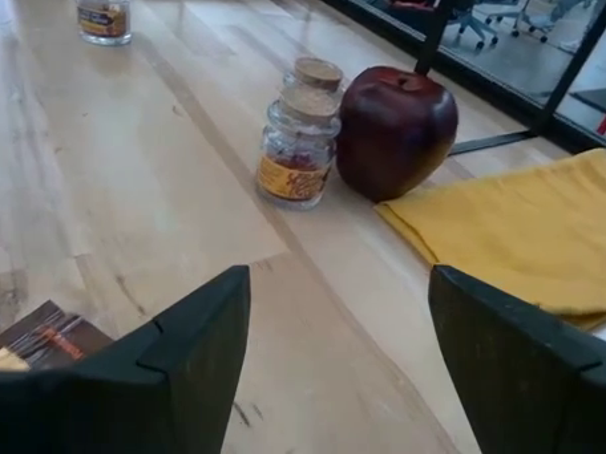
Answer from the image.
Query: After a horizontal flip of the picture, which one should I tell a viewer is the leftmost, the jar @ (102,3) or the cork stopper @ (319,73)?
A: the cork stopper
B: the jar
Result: A: the cork stopper
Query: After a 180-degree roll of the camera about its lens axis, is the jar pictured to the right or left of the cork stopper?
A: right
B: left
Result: A: right
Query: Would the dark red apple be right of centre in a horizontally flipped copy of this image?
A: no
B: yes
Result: A: no
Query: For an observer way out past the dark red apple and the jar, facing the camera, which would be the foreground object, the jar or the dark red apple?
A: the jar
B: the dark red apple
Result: A: the jar
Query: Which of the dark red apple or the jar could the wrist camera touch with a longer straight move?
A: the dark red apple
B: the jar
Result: B: the jar
